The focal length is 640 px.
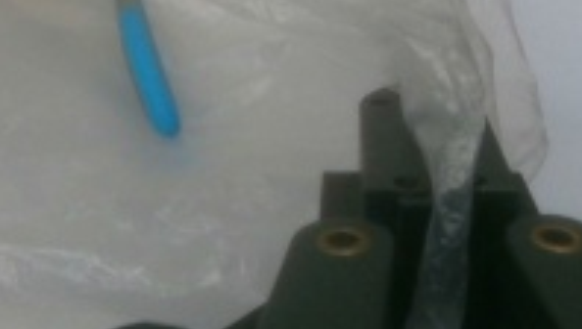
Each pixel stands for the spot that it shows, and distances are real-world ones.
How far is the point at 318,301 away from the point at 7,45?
17.3 centimetres

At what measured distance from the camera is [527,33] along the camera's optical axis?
235mm

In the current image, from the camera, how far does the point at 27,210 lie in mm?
191

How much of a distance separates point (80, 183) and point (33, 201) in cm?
1.3

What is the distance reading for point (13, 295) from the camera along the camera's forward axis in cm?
18.3

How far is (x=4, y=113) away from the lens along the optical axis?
199 millimetres

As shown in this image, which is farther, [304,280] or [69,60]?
[69,60]

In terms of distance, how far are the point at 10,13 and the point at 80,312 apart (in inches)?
3.75

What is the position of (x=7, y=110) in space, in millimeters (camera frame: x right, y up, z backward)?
(-84, 17, -199)

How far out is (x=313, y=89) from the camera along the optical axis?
0.651ft

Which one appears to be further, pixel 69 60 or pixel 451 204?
pixel 69 60

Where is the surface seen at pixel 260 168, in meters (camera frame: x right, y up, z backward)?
(-0.009, -0.001, -0.195)

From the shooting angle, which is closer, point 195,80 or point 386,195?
point 386,195

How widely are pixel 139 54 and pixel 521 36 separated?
0.140 metres

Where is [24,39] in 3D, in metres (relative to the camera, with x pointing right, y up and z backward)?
(-0.082, 0.039, -0.204)

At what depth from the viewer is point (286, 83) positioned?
201mm

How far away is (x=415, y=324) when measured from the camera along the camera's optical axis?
8.1 cm

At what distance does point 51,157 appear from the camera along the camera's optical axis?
19.7 cm

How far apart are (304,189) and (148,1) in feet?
0.257

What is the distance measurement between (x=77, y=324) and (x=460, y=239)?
0.130 metres

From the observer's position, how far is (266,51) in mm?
203
